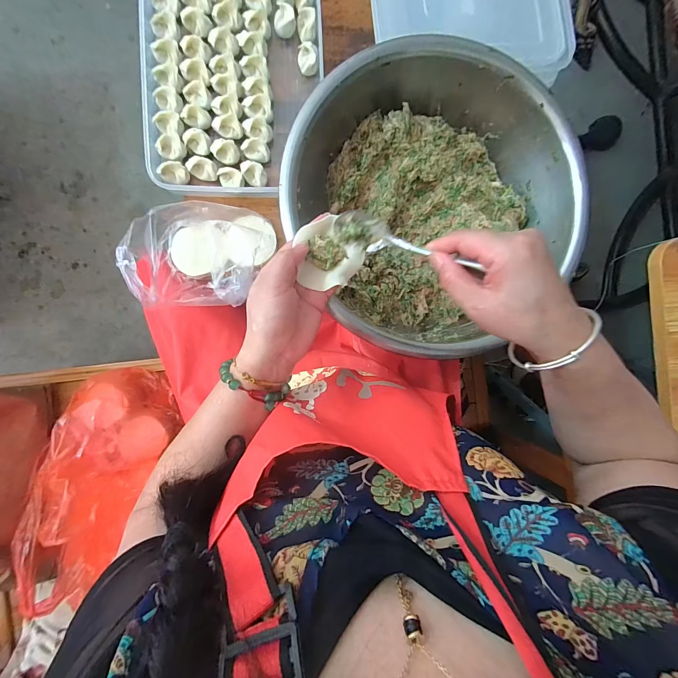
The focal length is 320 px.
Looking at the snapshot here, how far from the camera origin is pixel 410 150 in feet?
1.435

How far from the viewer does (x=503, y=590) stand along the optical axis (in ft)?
0.533

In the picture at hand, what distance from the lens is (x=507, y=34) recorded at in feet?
1.459

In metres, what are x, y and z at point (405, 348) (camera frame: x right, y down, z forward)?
(0.082, 0.011, 0.394)

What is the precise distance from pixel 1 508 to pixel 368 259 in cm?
70.9

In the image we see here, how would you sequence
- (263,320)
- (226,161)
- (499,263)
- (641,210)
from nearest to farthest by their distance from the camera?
(499,263), (263,320), (226,161), (641,210)

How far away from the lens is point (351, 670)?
14.8 cm

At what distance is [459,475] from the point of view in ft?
0.758

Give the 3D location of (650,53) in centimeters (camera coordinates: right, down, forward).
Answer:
(121.4, -111.5, 123.7)

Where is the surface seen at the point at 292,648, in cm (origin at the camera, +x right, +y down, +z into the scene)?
(-2.1, 14.2, 14.5)

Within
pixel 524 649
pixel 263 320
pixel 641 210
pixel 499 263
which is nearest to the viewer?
pixel 524 649

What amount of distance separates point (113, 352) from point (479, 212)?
108.3 centimetres

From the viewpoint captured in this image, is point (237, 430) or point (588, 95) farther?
point (588, 95)

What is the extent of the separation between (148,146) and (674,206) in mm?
1739

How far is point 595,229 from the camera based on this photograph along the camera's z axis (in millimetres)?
1240

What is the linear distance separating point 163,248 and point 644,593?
54.5 cm

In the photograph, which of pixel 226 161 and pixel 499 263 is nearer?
pixel 499 263

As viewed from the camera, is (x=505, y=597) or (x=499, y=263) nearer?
(x=505, y=597)

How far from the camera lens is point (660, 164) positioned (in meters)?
1.232

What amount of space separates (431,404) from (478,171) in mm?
370

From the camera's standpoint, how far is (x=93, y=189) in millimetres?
943

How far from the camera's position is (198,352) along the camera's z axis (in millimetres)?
497

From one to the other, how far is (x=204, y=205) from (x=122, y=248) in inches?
4.49
